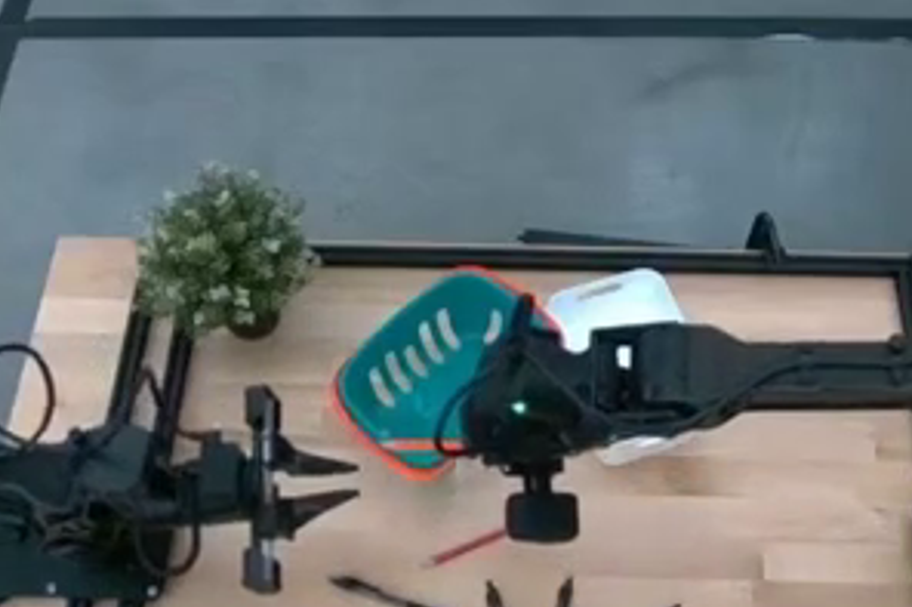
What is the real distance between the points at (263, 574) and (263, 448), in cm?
12.3
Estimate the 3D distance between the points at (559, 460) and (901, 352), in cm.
30.1
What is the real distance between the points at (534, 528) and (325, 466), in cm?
20.0
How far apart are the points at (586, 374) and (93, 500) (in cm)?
43.9
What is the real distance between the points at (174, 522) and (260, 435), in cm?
10.5
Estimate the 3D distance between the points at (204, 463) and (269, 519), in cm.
7.9
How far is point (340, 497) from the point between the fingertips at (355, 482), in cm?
2.1
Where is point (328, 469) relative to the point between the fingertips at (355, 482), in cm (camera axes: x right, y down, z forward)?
-2.4, -1.1, -0.1
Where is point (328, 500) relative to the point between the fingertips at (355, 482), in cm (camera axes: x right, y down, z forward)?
-2.2, 1.5, -1.4
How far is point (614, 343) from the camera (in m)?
0.728
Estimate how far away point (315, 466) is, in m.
0.867
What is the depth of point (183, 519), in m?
0.857
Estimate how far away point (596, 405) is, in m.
0.708
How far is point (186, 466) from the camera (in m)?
0.856
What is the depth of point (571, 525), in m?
0.830
